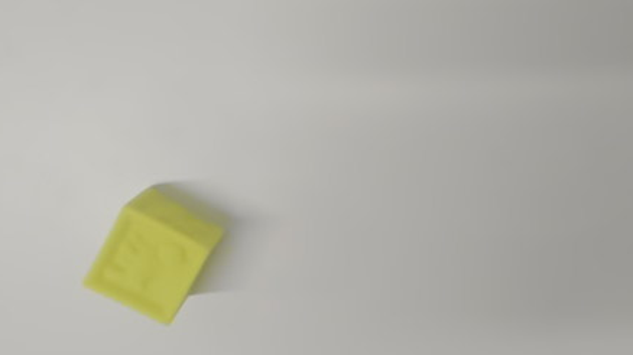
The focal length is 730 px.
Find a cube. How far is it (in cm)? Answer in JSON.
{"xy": [153, 254], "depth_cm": 42.0}
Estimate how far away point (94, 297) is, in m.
0.473
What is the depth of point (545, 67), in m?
0.457
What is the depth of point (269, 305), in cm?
48.0
